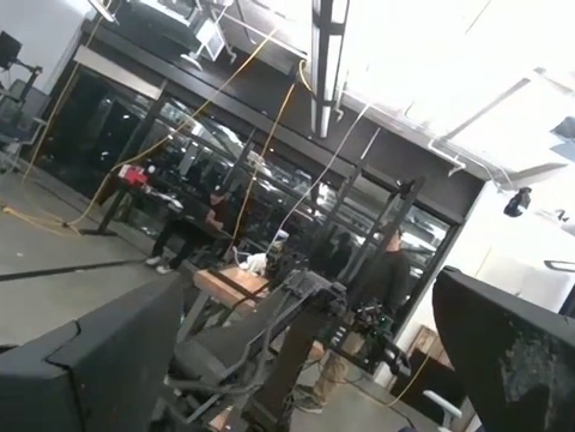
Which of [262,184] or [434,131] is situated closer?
[434,131]

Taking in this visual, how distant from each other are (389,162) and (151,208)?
3.158 meters

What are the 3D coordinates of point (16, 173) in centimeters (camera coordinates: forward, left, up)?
(490.8, 354.2, 55.6)

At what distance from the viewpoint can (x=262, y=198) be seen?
502.2 centimetres

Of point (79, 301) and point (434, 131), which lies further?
point (434, 131)

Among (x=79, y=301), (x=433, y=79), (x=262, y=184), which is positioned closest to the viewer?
(x=79, y=301)

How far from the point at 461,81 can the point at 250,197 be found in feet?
8.886

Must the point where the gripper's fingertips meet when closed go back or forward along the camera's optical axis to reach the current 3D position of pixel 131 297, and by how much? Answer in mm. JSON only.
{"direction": "back", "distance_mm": 25}

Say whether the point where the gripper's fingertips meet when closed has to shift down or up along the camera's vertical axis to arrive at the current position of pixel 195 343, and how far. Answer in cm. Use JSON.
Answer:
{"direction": "down", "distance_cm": 12.2}

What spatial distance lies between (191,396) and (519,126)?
4.045 m

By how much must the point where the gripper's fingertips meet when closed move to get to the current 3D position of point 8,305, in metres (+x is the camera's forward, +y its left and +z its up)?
(2.224, 1.743, -0.536)

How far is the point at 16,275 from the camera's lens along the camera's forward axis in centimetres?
271.4

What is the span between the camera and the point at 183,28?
4583 mm

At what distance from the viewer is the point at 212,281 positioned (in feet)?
6.739

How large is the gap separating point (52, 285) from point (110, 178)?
2.415 m

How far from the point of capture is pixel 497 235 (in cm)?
455.9

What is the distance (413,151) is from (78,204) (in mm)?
4440

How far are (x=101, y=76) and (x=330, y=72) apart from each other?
383.2cm

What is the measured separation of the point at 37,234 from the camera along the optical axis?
3628mm

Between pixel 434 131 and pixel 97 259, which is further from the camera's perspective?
pixel 434 131

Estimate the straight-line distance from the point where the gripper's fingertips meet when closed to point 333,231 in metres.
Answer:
4.876

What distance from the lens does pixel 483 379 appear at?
0.278 ft

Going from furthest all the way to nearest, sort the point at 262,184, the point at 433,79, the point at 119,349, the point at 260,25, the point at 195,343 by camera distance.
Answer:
the point at 262,184
the point at 260,25
the point at 433,79
the point at 195,343
the point at 119,349

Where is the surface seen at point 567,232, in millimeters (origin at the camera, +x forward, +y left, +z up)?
(4322, -3076, -178)

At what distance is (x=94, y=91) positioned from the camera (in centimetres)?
523.0

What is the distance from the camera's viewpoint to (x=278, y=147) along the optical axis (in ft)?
16.550

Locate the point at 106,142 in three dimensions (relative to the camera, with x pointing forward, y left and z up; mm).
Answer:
(5147, 2452, 995)
